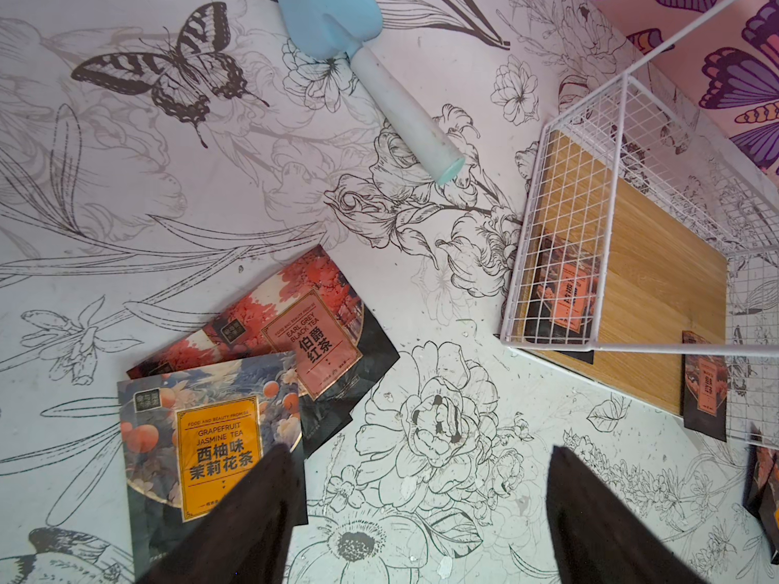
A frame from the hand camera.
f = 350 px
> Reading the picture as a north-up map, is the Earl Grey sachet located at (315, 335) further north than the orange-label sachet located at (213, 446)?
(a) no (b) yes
b
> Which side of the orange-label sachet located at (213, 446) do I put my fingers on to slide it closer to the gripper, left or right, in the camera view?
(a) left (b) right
a
